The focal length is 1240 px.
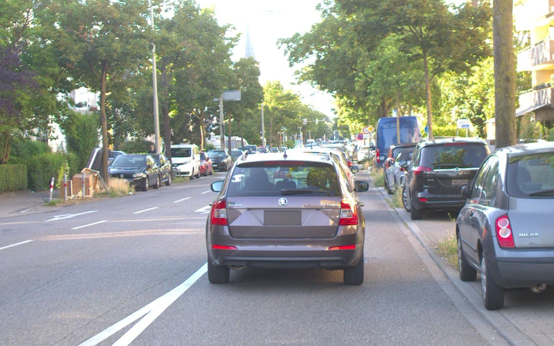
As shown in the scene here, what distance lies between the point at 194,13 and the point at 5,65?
2045 centimetres

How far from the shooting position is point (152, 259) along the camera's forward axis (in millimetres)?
16901

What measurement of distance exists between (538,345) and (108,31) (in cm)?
3583

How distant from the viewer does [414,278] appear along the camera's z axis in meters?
14.6

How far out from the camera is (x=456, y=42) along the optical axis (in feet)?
103

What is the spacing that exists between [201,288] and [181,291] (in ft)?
0.99

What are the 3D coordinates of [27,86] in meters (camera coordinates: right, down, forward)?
(-8.74, -3.02, 43.32)

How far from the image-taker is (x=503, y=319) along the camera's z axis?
1115 cm

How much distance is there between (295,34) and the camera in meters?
64.7

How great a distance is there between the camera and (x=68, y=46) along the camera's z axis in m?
43.3

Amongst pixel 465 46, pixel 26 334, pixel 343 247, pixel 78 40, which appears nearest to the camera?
pixel 26 334

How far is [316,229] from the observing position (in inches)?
496

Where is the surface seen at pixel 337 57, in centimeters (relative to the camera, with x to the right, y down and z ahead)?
(331, -627, 6766)

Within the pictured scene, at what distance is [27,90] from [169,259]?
90.4 ft

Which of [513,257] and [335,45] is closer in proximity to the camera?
[513,257]

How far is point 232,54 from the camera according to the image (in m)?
74.0

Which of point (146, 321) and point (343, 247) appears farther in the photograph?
point (343, 247)

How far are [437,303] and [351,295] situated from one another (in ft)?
3.51

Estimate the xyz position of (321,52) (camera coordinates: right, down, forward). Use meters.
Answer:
(2.30, -6.24, 64.79)

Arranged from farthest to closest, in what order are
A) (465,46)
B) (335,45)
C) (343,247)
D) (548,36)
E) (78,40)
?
(548,36) → (335,45) → (78,40) → (465,46) → (343,247)

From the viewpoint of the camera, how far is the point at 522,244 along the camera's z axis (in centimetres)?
1110

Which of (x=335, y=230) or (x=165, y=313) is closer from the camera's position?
(x=165, y=313)

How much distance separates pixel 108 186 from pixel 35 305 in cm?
3290
